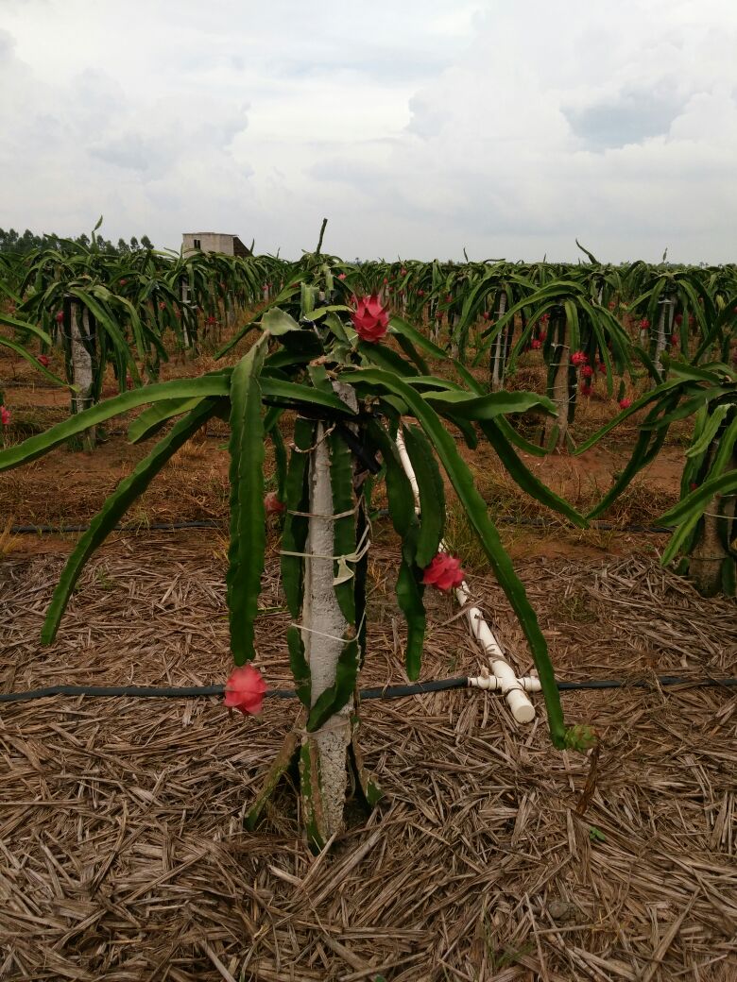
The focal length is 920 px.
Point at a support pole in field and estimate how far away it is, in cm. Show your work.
Position in the image: (324, 649)
Opposite edges: (324, 838), (336, 386)
Apparent size = √((336 - 324)² + (838 - 386)²) = 452 px
Physical size ≈ 135.0 cm
Depth = focal length × physical size / apparent size = 920 × 135.0 / 452 = 274.8 cm
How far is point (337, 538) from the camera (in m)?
2.626
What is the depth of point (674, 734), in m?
3.367
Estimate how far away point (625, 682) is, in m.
3.645
